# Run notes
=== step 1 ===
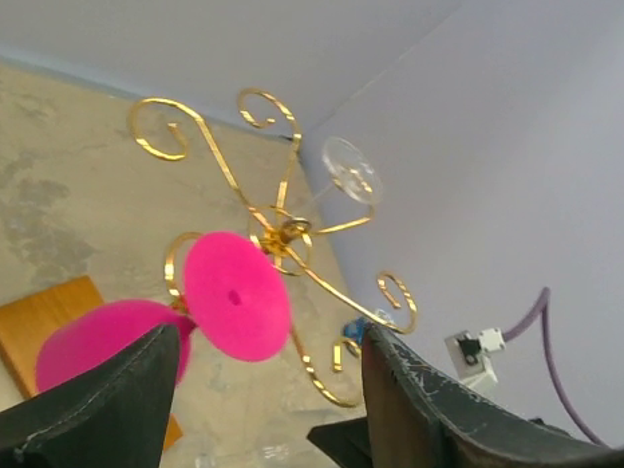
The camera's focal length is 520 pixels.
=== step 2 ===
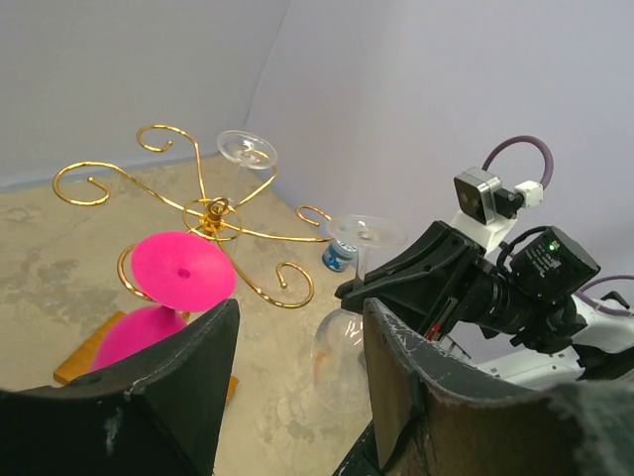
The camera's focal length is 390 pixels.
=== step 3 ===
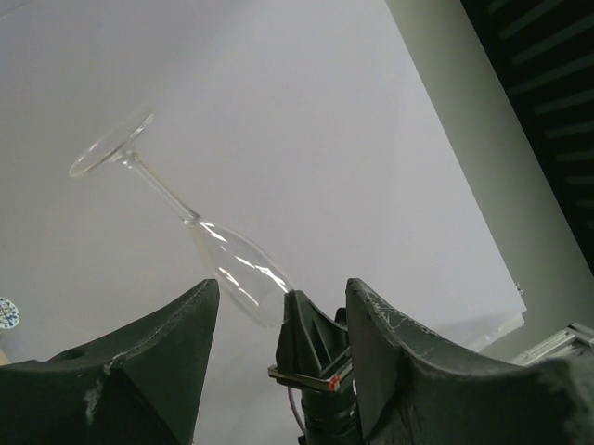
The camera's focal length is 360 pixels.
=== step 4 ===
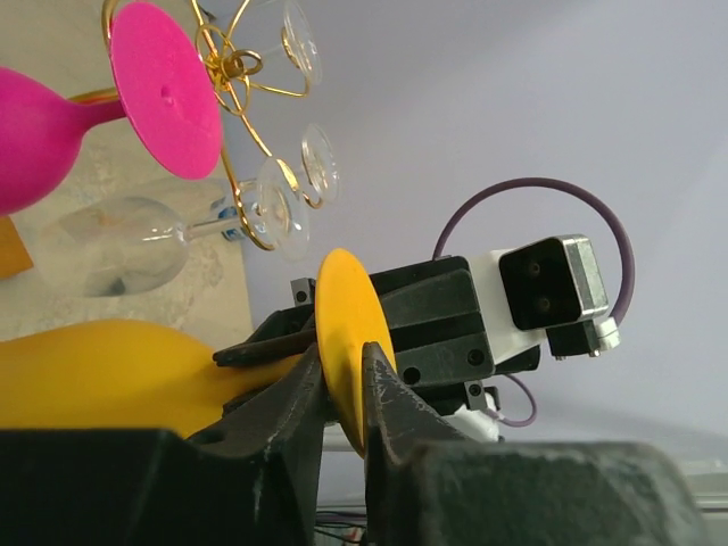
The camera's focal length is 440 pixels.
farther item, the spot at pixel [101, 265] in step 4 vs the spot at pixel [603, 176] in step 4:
The spot at pixel [603, 176] in step 4.
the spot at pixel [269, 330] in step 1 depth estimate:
283 millimetres.
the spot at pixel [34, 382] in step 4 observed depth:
155 millimetres.
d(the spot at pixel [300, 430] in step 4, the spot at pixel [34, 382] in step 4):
129 millimetres.
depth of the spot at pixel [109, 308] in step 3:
669 millimetres.
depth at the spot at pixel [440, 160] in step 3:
721 millimetres.
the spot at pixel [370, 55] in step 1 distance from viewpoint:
963 millimetres.
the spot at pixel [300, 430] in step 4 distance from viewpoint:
83 millimetres.
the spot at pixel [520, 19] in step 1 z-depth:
850 millimetres.
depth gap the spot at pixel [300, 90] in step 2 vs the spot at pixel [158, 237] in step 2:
652 millimetres.
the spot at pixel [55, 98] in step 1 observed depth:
702 millimetres.
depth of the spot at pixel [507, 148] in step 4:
801 millimetres.
